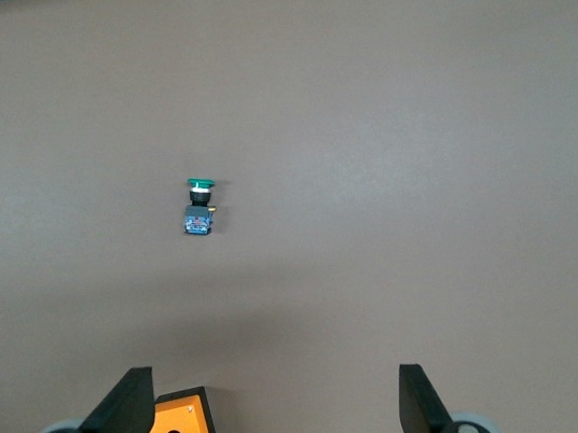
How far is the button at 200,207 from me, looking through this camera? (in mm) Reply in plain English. In this image, the depth of the button at 200,207 is roughly 592 millimetres.
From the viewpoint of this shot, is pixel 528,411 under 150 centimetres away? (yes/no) Yes.
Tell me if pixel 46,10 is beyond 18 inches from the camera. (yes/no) Yes.
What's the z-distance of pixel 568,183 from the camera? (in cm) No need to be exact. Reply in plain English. The z-distance from the camera to pixel 568,183 is 60 centimetres.
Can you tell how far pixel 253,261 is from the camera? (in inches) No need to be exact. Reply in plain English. Pixel 253,261 has a depth from the camera of 24 inches.
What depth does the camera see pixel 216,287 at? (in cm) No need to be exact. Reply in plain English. The camera is separated from pixel 216,287 by 62 centimetres.
